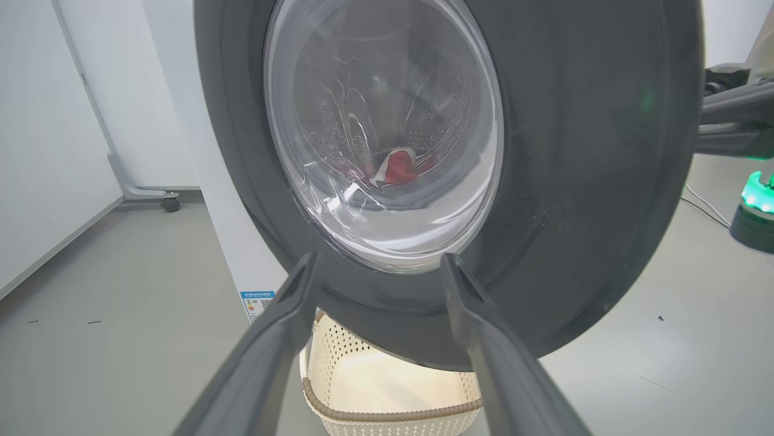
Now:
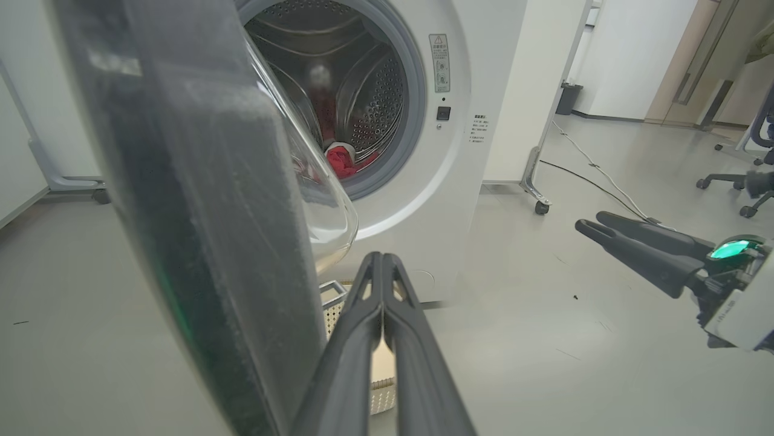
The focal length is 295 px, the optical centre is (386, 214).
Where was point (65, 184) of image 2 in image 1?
[137, 193]
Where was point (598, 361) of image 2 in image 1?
[691, 393]
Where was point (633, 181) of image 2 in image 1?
[713, 188]
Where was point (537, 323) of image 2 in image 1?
[616, 347]
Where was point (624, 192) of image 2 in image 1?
[704, 200]
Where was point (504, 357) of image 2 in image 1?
[581, 384]
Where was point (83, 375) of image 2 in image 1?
[151, 374]
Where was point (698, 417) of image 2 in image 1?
out of view
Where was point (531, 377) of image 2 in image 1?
[615, 408]
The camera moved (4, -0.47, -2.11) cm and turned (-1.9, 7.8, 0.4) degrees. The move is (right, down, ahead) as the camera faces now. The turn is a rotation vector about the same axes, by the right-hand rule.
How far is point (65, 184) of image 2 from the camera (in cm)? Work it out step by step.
Same point in image 1: (137, 193)
Lens distortion: too large to triangulate
Depth by eye ~ 86.0 cm
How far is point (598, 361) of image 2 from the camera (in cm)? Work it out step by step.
Same point in image 1: (691, 393)
Lens distortion: too large to triangulate
Depth by eye ~ 60.2 cm
